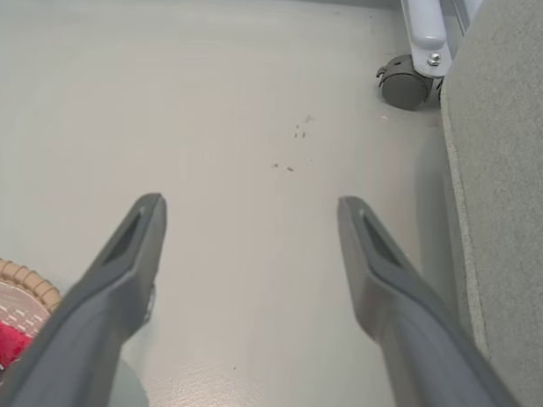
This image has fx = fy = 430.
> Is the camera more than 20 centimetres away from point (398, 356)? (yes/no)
No.
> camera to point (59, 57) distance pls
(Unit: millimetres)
531 millimetres from the camera.
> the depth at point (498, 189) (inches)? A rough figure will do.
Estimated at 10 inches.
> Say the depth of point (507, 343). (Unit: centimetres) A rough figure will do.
I'd say 23 centimetres.
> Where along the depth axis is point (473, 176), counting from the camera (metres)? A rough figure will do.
It's about 0.29 metres away.
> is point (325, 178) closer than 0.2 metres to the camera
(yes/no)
No.
